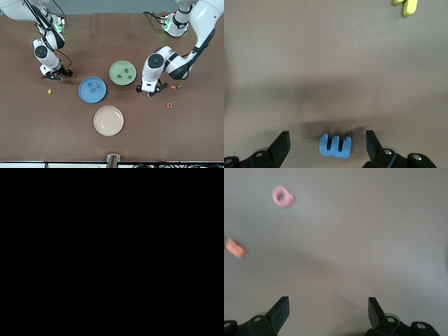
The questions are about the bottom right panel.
the orange letter at (235,247) less than 13 in from the end effector fingertips
Reply YES or NO.
YES
